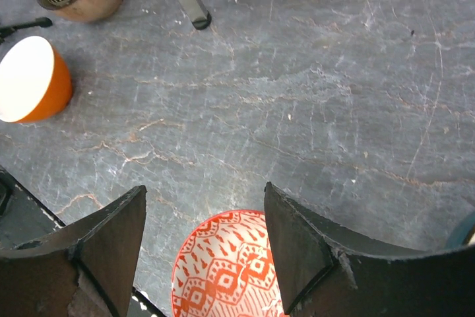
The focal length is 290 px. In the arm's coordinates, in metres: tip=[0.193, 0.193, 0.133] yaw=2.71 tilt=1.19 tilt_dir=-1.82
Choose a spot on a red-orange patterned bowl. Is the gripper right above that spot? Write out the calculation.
Red-orange patterned bowl: at (225, 286)
Spot straight below the gripper: (261, 210)
Offset right in the picture ≈ -0.031 m
Offset up in the picture ≈ -0.065 m
Picture right, in the arm's axes = (cos(yaw), sin(yaw)) = (cos(2.71), sin(2.71)) = (-0.908, 0.418)
Picture up, in the arm's axes = (-sin(yaw), cos(yaw)) = (-0.418, -0.908)
Move = offset right × picture right + offset up × picture up = -0.031 × (-0.908, 0.418) + (-0.065) × (-0.418, -0.908) = (0.055, 0.046) m
Goal = tip + move = (0.193, 0.193) + (0.055, 0.046) = (0.248, 0.239) m
Length of the move = √(0.055² + 0.046²) = 0.072 m
Lined up (within 0.02 m)? 0.072 ≥ 0.02, so no
